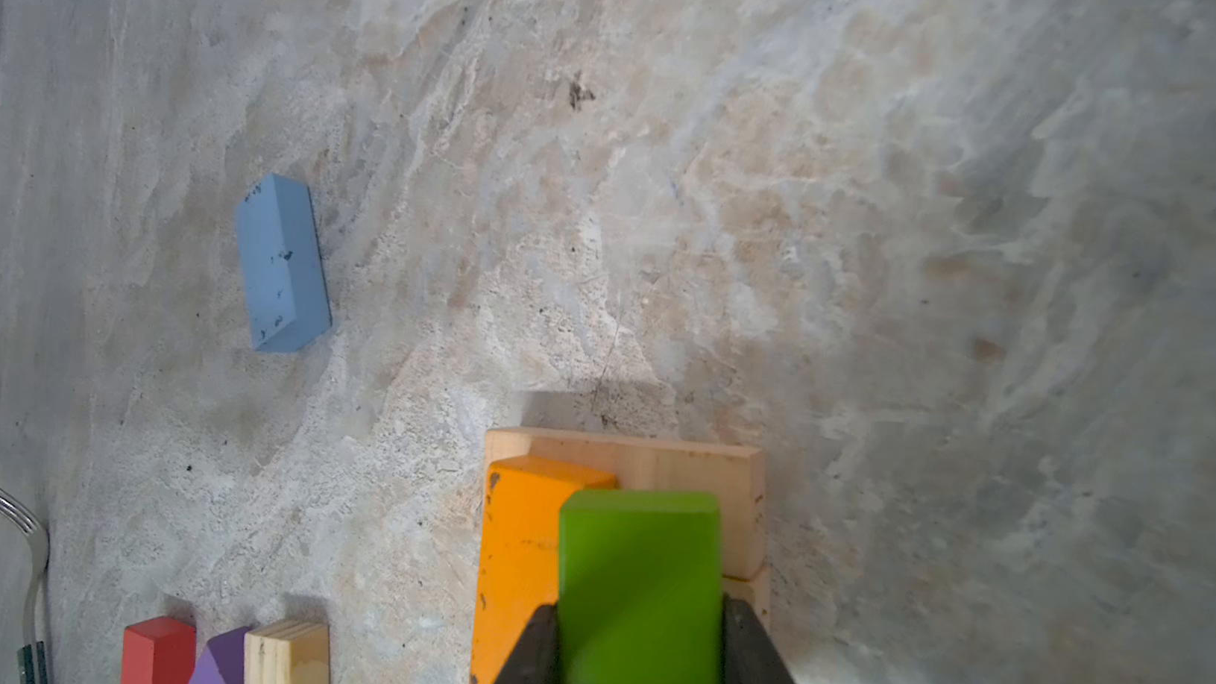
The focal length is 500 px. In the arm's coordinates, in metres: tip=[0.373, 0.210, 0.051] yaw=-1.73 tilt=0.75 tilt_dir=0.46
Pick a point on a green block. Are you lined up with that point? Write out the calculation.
Green block: pixel (639, 544)
Going straight down, the gripper lands at: (633, 632)
Error right in the image: about 0.005 m
Error up in the image: about 0.016 m
Image right, in the arm's axes = (cos(yaw), sin(yaw)) = (cos(-1.73), sin(-1.73)) = (-0.159, -0.987)
Image up, in the arm's axes = (-sin(yaw), cos(yaw)) = (0.987, -0.159)
Move = error right * image right + error up * image up = 0.005 * (-0.159, -0.987) + 0.016 * (0.987, -0.159) = (0.015, -0.007) m
New position = tip + move = (0.373, 0.210) + (0.015, -0.007) = (0.388, 0.203) m
Length of the move = sqrt(0.015^2 + (-0.007)^2) = 0.017 m
Lined up (within 0.02 m)? 0.017 < 0.02, so yes
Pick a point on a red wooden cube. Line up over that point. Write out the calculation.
Red wooden cube: pixel (156, 659)
Going straight down, the gripper lands at: (633, 632)
Error right in the image: about -0.247 m
Error up in the image: about -0.061 m
Image right, in the arm's axes = (cos(yaw), sin(yaw)) = (cos(-1.73), sin(-1.73)) = (-0.159, -0.987)
Image up, in the arm's axes = (-sin(yaw), cos(yaw)) = (0.987, -0.159)
Move = error right * image right + error up * image up = -0.247 * (-0.159, -0.987) + (-0.061) * (0.987, -0.159) = (-0.021, 0.253) m
New position = tip + move = (0.373, 0.210) + (-0.021, 0.253) = (0.352, 0.463) m
Length of the move = sqrt((-0.021)^2 + 0.253^2) = 0.254 m
Lined up to begin with (within 0.02 m)? 0.254 >= 0.02, so no
